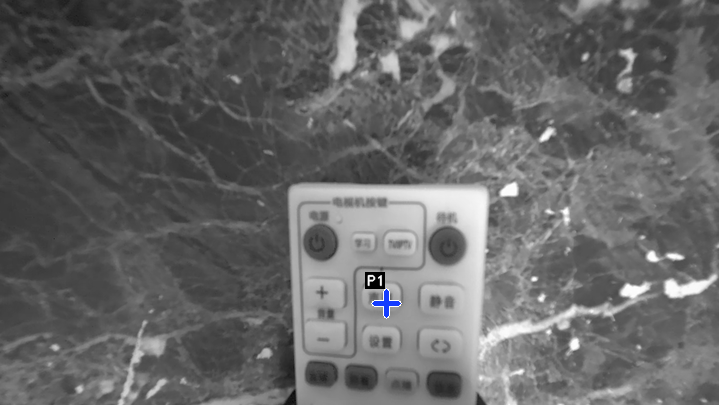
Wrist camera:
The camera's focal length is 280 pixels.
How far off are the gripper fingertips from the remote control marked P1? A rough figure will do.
About 0.04m
